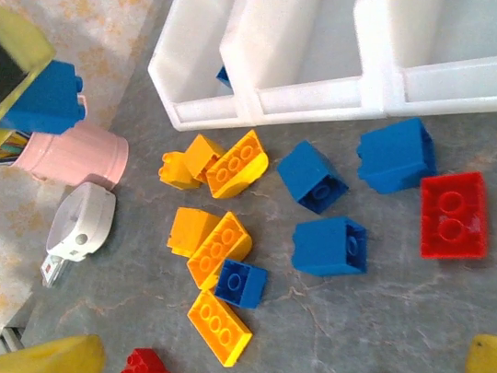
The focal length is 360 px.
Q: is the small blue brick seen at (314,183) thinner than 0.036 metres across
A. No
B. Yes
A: A. No
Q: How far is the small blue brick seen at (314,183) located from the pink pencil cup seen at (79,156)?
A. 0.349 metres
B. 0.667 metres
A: A. 0.349 metres
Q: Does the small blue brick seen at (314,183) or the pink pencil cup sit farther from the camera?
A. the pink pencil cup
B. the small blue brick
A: A. the pink pencil cup
